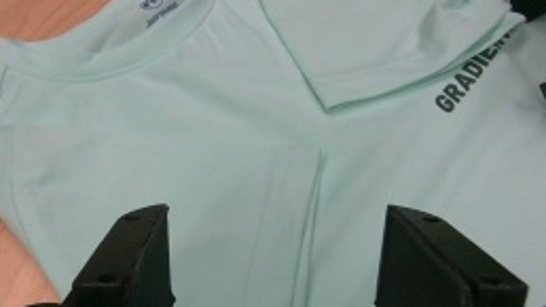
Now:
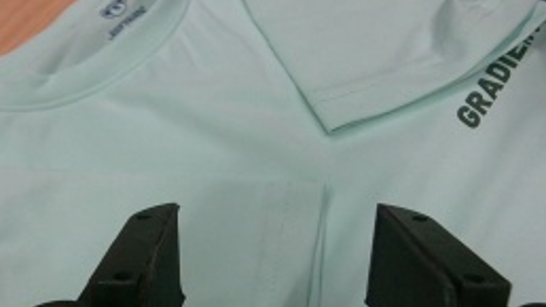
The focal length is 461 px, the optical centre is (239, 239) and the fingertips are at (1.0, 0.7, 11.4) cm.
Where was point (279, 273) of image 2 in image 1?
[279, 217]
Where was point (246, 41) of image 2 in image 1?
[261, 34]
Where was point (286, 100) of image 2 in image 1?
[292, 83]
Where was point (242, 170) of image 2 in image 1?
[252, 136]
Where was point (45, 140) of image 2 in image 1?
[88, 106]
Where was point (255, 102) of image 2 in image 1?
[266, 83]
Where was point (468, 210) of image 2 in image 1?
[439, 178]
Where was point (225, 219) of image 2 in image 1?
[235, 174]
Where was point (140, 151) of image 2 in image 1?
[167, 119]
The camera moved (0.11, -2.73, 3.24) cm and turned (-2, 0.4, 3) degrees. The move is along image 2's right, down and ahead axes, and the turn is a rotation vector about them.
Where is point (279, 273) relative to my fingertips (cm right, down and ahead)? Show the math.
In image 1: (279, 217)
Lens distortion: small
Without the rotation = (279, 217) rotated by (2, -0.4, -3) degrees = (274, 199)
Disparity in y = 199 - 273 = -74 px
Pixels from centre = 199 - 239 = -40 px
Depth = (focal length × move down - pixels from centre × move ahead) / disparity = (461 × (-2.73) - (-40) × 3.24) / (-74) = (-1258.53 - (-129.6)) / (-74) = -1128.93 / (-74) = 15.3 cm
Right of the camera = (x - centre x) × depth / focal length = (279 - 239) × 15.3 / 461 = 1.3 cm
Down from the camera = (y - centre y) × depth / focal length = (273 - 239) × 15.3 / 461 = 1.1 cm
Offset = (right, down, depth) - fingertips = (1.3, 1.1, 15.3) - (1.0, 0.7, 11.4) = (0.3, 0.4, 3.9) cm
Would the fingertips close on that exact spot? no
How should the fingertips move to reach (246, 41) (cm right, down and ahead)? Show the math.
In image 1: (261, 34)
Lens distortion: small
Without the rotation = (261, 34) rotated by (2, -0.4, -3) degrees = (247, 14)
Disparity in y = 14 - 41 = -27 px
Pixels from centre = 14 - 239 = -225 px
Depth = (focal length × move down - pixels from centre × move ahead) / disparity = (461 × (-2.73) - (-225) × 3.24) / (-27) = (-1258.53 - (-729)) / (-27) = -529.53 / (-27) = 19.6 cm
Right of the camera = (x - centre x) × depth / focal length = (246 - 239) × 19.6 / 461 = 0.3 cm
Down from the camera = (y - centre y) × depth / focal length = (41 - 239) × 19.6 / 461 = -8.4 cm
Offset = (right, down, depth) - fingertips = (0.3, -8.4, 19.6) - (1.0, 0.7, 11.4) = (-0.7, -9.1, 8.2) cm
Would the fingertips close on that exact spot? no
